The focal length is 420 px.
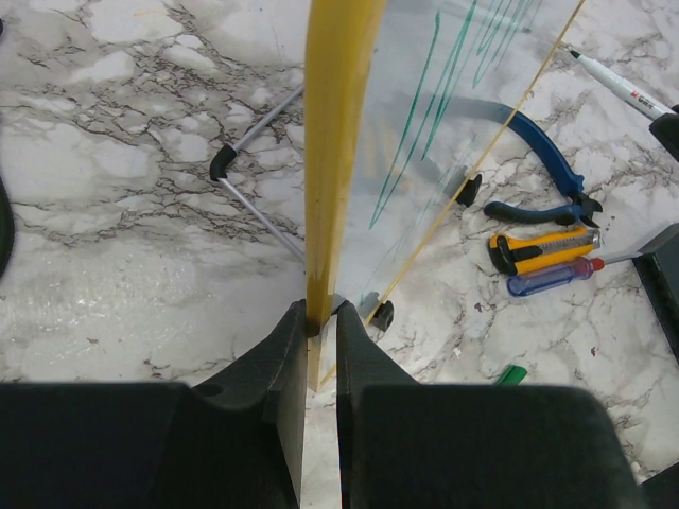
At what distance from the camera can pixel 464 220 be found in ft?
1.231

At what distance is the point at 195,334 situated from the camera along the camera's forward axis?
0.270 metres

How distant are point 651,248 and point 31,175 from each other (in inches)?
22.44

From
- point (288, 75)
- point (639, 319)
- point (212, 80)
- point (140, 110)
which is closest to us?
point (140, 110)

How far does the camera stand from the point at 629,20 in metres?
0.541

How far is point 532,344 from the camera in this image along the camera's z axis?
0.386 meters

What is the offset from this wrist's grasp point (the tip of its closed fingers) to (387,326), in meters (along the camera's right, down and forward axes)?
(0.041, 0.032, 0.169)

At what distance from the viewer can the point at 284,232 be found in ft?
1.001

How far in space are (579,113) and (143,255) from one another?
0.475 meters

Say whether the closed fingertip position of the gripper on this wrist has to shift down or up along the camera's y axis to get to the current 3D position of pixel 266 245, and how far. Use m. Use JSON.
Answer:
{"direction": "up", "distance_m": 0.029}

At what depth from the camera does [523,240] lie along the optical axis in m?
0.381

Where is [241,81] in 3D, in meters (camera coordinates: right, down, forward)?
(-0.076, -0.133, 0.309)

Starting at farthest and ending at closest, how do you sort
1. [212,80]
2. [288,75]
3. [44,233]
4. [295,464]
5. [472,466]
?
1. [288,75]
2. [212,80]
3. [44,233]
4. [295,464]
5. [472,466]

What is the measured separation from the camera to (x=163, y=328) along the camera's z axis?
26.3 centimetres

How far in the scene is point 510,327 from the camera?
379mm

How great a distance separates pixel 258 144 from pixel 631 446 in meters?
0.465

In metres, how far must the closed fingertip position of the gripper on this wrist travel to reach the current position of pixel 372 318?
0.165

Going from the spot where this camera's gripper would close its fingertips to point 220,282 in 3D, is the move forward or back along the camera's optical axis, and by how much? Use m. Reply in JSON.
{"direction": "forward", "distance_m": 0.132}

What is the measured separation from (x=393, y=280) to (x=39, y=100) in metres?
0.269

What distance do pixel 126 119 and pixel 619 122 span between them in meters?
0.532

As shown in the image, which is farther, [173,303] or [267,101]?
[267,101]

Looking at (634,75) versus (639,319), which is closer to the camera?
(639,319)

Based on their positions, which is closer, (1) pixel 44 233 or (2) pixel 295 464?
(2) pixel 295 464

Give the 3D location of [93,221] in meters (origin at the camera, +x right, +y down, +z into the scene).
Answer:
(-0.155, -0.024, 0.256)

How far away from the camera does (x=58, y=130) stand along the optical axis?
25.6 centimetres

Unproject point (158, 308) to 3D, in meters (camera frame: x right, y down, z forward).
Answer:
(-0.117, 0.031, 0.263)

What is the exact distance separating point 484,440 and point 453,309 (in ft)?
1.105
